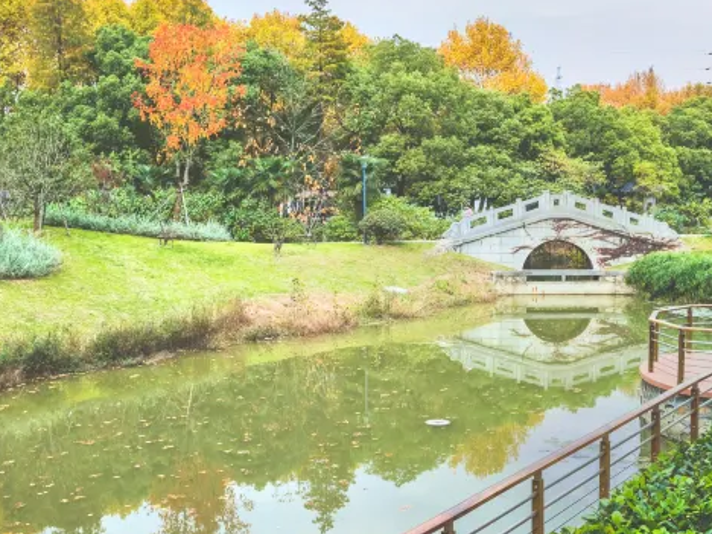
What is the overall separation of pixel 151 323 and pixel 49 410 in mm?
4733

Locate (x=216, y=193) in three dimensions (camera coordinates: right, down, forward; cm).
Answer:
(-571, -300, 3408)

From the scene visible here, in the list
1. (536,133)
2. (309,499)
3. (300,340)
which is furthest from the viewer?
(536,133)

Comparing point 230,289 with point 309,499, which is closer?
point 309,499

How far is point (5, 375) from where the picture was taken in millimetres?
15734

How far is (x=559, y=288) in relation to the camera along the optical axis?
106 ft

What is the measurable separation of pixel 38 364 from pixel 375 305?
10987mm

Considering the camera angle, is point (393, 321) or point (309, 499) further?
point (393, 321)

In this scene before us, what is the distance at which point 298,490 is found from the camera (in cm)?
1026

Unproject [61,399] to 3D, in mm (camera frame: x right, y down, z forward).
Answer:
(-5324, 2404, 15041)

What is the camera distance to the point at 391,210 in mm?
32104

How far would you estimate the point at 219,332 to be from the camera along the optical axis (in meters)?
20.3

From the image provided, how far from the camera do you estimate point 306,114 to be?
3768 cm

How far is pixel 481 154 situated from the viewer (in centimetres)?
3825

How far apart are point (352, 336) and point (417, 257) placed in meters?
9.80

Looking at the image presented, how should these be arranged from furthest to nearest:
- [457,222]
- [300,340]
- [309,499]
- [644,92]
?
[644,92], [457,222], [300,340], [309,499]

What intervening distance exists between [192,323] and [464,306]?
12.0 meters

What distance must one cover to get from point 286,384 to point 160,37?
67.8ft

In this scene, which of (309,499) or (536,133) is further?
(536,133)

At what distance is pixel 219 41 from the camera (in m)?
33.7

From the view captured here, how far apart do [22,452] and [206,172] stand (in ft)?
78.8

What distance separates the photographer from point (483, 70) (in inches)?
2082

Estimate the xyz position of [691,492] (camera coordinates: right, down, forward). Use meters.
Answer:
(1.92, 1.29, 4.56)
